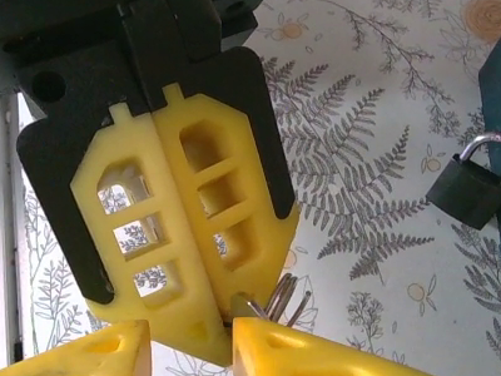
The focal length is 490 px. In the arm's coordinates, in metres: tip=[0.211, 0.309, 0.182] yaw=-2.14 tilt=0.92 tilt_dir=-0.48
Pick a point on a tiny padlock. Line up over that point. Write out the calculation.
Tiny padlock: at (470, 193)
Spot straight below the gripper: (201, 349)
Error right in the image ≈ 0.125 m
Error up in the image ≈ 0.081 m
Image right, in the arm's axes = (cos(yaw), sin(yaw)) = (cos(-2.14), sin(-2.14)) = (-0.539, -0.842)
Image up, in the arm's axes = (-sin(yaw), cos(yaw)) = (0.842, -0.539)
Move = error right × image right + error up × image up = 0.125 × (-0.539, -0.842) + 0.081 × (0.842, -0.539) = (0.001, -0.149) m
New position = tip + move = (0.211, 0.309) + (0.001, -0.149) = (0.212, 0.160) m
Length of the move = √(0.001² + (-0.149)²) = 0.149 m
Lined up already (within 0.02 m)? 0.149 ≥ 0.02, so no
